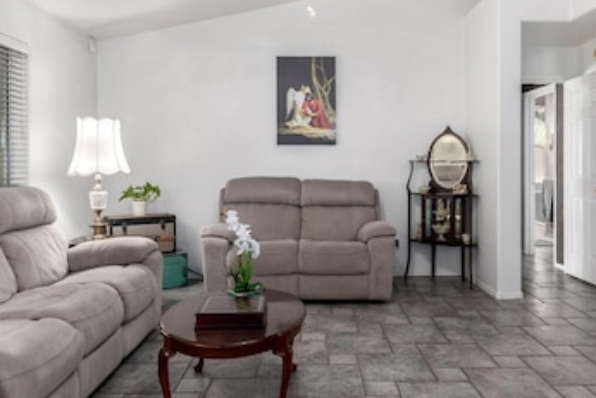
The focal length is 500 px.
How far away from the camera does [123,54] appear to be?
5.23m

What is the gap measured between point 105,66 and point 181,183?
4.74 ft

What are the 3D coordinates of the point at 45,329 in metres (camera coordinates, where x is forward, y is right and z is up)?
(2.20, -1.04, -0.53)

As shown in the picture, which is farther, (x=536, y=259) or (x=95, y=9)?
(x=536, y=259)

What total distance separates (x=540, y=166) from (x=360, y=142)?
16.0 ft

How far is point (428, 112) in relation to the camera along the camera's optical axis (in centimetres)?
511

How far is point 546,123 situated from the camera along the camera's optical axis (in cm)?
770

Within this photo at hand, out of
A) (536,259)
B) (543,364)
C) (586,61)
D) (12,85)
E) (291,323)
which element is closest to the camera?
(291,323)

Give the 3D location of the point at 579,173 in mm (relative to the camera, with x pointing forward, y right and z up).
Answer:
(4771, 2759, 264)

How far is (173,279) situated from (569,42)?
178 inches

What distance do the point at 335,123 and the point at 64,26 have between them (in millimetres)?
2666

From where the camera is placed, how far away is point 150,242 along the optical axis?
357 centimetres

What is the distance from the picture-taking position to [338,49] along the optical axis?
5115 mm

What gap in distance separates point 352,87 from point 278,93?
771mm

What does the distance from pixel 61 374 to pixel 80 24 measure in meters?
3.54

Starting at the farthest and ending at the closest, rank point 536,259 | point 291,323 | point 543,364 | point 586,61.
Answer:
point 536,259
point 586,61
point 543,364
point 291,323

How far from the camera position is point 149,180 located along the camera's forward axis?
5.31m

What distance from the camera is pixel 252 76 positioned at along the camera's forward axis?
518 cm

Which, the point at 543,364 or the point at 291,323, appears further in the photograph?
the point at 543,364

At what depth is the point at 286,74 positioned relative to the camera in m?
5.12

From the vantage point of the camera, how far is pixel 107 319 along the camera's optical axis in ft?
8.78

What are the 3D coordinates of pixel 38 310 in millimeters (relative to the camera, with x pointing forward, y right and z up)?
(2446, -1194, -507)

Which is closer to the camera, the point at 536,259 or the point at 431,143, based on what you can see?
the point at 431,143
